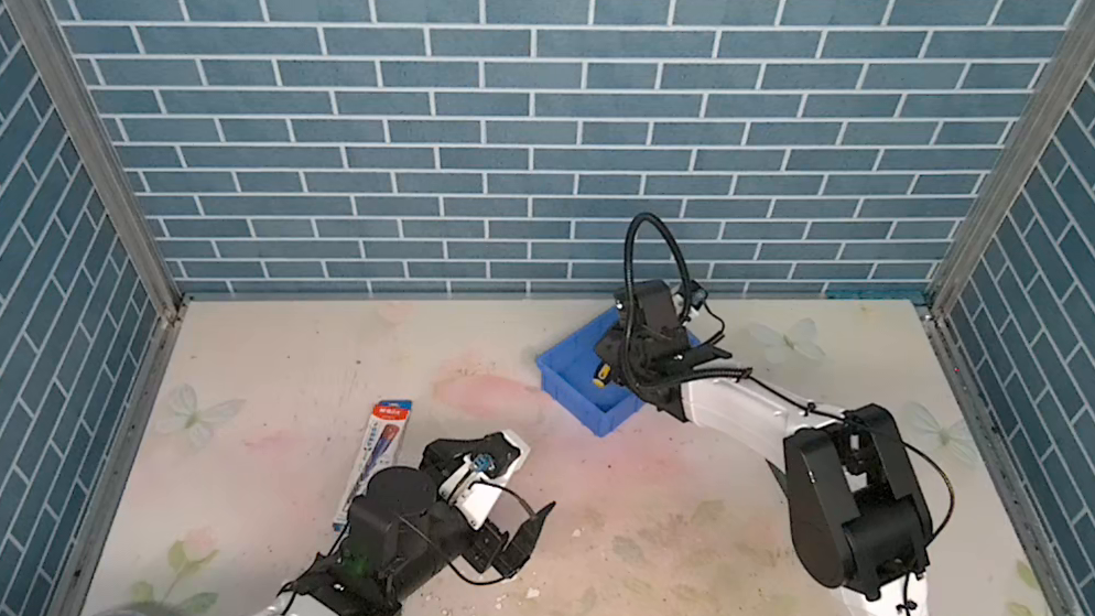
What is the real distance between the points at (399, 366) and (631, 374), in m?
0.42
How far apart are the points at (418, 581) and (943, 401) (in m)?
0.81
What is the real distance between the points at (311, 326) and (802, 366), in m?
0.72
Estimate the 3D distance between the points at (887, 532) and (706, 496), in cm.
38.7
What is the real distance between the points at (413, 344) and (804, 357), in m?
0.56
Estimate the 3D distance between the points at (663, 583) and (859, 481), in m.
0.33
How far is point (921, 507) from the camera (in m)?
0.65
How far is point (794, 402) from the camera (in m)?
0.70
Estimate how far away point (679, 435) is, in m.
1.08
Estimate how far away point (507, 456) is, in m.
0.71
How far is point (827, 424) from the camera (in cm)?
65.9
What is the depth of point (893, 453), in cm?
64.6
